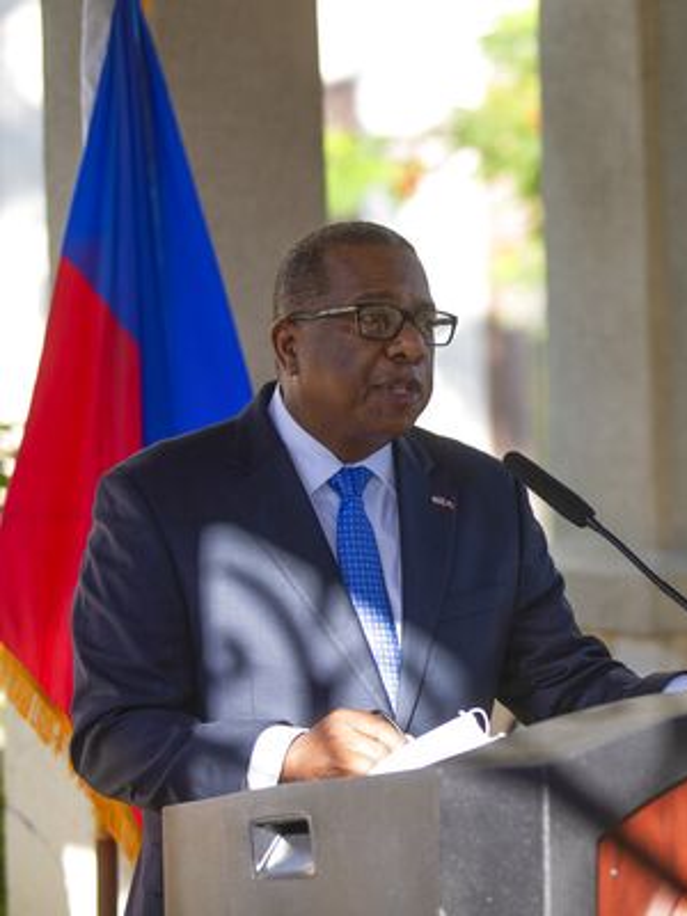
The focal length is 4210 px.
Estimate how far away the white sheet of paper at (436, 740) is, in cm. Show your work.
Edge pixels: (370, 771), (490, 722)
Real size: about 15.5 cm
Size in the image = sqrt((490 - 370)^2 + (771 - 722)^2) = 130 px
Distance = focal length * real size / size in the image = 4210 * 15.5 / 130 = 502.0 cm
